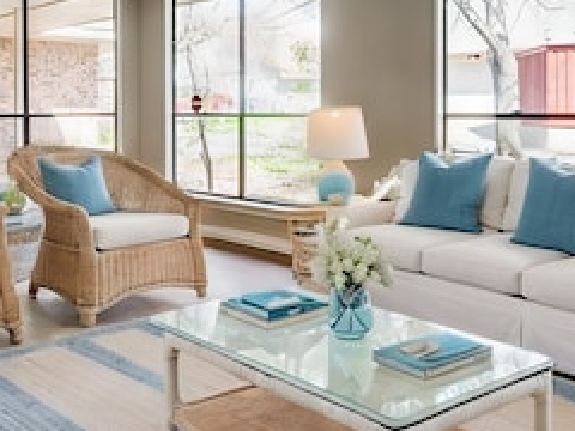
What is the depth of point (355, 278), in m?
2.45
